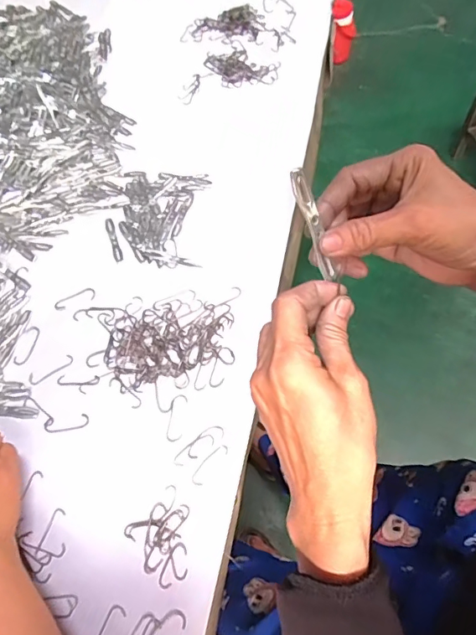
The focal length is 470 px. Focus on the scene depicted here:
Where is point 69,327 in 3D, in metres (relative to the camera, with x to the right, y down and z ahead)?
(-0.179, 0.011, 0.502)

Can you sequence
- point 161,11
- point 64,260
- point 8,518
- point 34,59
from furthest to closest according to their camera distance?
point 161,11
point 34,59
point 64,260
point 8,518

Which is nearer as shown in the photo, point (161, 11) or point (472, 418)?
point (161, 11)

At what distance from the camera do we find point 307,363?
24.6 centimetres

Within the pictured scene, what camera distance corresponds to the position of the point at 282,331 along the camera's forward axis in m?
0.255

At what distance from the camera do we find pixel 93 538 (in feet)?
1.311

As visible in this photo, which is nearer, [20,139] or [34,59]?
[20,139]

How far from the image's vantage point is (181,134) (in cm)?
63.4

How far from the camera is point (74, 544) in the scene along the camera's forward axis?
39.8cm

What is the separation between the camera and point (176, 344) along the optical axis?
1.578ft

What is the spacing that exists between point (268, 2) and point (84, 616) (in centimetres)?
86.6

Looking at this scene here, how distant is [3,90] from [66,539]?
1.895 ft

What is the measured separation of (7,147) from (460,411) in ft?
3.839

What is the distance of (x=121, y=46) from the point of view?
0.750 metres

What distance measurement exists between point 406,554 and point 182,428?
283mm

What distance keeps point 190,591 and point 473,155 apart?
161.9cm

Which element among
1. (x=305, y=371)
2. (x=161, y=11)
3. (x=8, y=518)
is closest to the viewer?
(x=305, y=371)

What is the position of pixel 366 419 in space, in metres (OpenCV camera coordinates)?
(0.068, 0.054, 0.250)

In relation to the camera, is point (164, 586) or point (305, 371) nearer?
point (305, 371)

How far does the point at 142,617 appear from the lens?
0.367m

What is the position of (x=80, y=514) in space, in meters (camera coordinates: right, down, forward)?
(-0.136, 0.171, 0.410)

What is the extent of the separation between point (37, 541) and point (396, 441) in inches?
39.86

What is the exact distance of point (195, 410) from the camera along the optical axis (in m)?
0.446
